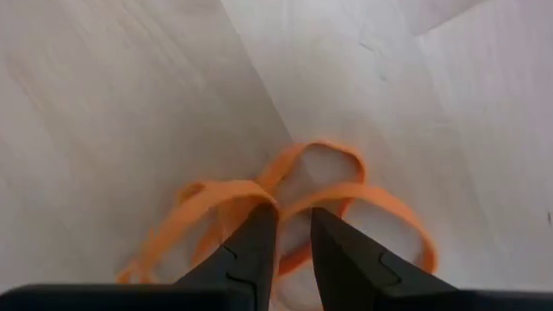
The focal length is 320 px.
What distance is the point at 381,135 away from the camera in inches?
4.12

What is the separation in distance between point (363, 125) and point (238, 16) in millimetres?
53

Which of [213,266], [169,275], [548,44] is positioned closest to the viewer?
[213,266]

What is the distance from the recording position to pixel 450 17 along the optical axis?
0.096 metres

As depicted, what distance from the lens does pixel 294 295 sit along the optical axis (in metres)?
0.118

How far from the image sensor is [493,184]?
0.348ft

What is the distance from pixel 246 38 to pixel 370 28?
0.125ft

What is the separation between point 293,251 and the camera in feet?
0.373

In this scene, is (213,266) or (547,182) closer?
(213,266)

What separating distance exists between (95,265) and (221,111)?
8.2cm

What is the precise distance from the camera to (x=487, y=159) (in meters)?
0.105

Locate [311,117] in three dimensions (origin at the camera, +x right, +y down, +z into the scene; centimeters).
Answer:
(1.1, -1.2, 10.5)

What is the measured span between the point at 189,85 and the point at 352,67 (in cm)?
5.3

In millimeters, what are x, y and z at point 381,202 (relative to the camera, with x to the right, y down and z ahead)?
(35, 16, 107)

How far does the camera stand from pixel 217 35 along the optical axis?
100 mm

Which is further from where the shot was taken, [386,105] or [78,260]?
[78,260]

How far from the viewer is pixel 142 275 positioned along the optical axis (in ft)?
0.392

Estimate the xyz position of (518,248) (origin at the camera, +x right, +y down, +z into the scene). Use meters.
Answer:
(0.083, 0.032, 0.111)

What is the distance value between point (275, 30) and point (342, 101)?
0.099ft

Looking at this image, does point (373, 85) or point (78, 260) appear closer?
point (373, 85)

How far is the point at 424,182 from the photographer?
107 mm

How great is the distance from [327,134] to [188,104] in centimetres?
4.7

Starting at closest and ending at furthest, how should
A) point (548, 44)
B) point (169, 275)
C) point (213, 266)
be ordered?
point (213, 266), point (548, 44), point (169, 275)
